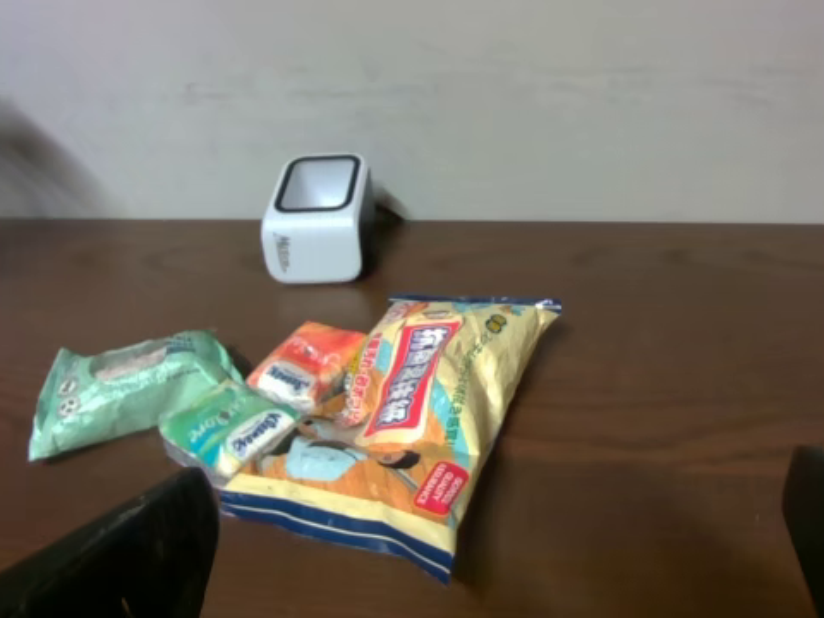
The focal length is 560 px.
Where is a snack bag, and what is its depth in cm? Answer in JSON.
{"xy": [109, 392], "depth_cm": 33.5}
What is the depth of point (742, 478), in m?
0.304
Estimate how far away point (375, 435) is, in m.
0.302
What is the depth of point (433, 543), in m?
0.249
